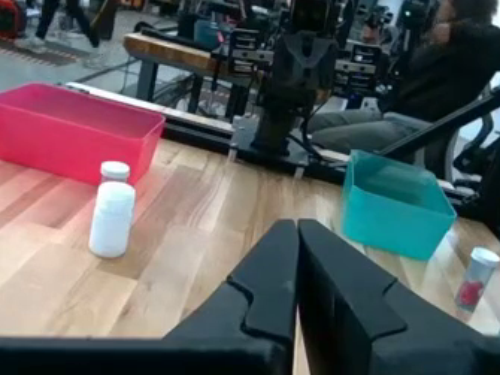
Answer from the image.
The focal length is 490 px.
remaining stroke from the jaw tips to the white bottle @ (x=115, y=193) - 29.0 centimetres
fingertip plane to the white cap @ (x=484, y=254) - 33.4 centimetres
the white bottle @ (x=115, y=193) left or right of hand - left
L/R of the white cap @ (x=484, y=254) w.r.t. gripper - right
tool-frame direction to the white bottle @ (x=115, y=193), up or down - down
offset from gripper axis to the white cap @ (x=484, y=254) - 21.8 centimetres to the right and 20.5 centimetres down
